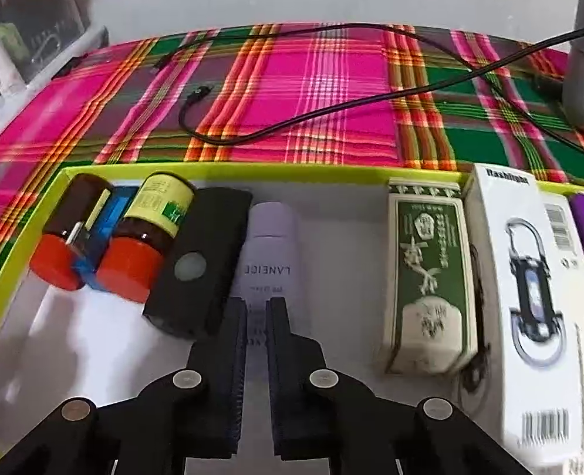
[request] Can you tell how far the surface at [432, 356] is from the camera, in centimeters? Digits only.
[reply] 10.3
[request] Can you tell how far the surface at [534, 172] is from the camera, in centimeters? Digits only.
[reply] 17.7
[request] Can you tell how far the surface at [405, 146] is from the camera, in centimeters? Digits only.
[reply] 19.9
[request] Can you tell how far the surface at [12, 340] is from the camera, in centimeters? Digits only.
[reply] 13.6
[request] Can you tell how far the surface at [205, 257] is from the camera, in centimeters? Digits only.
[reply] 13.8
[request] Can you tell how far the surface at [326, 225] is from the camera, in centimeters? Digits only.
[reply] 16.7
